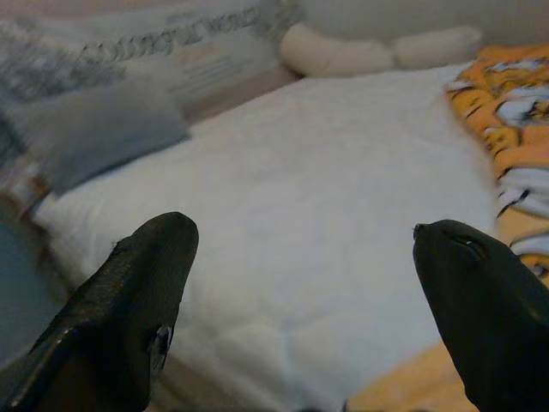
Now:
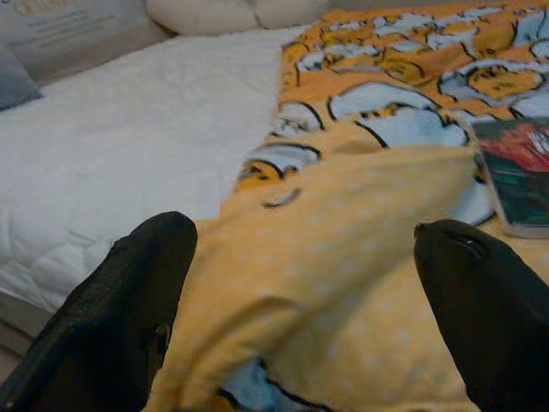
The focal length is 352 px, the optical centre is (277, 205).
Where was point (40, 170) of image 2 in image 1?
[210, 221]
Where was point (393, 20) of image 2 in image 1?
out of view
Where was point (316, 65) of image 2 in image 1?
[527, 117]
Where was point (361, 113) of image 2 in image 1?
out of view
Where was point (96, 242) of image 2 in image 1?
[298, 326]
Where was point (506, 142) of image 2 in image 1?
out of view
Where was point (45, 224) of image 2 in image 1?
[228, 290]
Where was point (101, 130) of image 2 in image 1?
[263, 179]
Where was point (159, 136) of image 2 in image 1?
[335, 192]
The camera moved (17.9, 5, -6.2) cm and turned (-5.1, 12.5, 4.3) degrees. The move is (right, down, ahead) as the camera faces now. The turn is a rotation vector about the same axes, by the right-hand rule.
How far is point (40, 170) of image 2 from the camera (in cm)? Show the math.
In image 1: (210, 221)
Lens distortion: small
Without the rotation = (210, 221) rotated by (5.1, -12.5, -4.3) degrees = (126, 198)
Parallax in x = 126 − 40 = 86 px
Pixels from centre = 126 − 277 = -151 px
Depth = (focal length × move right − pixels from centre × move ahead) / parallax = (352 × 17.9 − (-151) × (-6.2)) / 86 = (6300.8 − 936.2) / 86 = 5364.6 / 86 = 62.4 cm
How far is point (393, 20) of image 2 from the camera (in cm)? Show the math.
In image 1: out of view, so can't triangulate
Depth ≈ 103.4 cm
